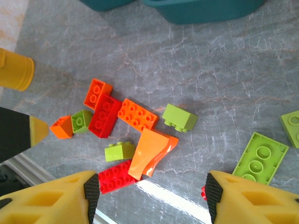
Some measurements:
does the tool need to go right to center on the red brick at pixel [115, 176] no
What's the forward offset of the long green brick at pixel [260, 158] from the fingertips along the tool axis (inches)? 2.9 in
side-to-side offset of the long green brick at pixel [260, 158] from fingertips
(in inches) right by 4.3 in
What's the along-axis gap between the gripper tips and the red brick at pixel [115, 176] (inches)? 4.8 in
